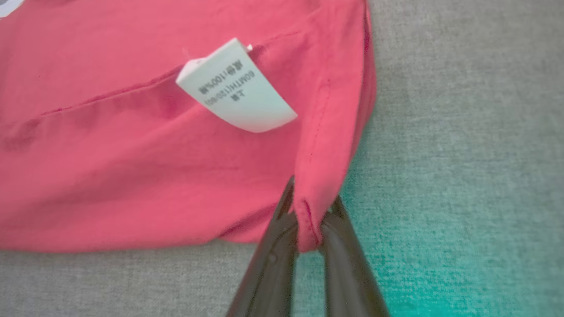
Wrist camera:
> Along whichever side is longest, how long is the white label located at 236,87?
Roughly 3.5 cm.
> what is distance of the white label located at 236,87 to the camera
Roughly 8.9 cm.
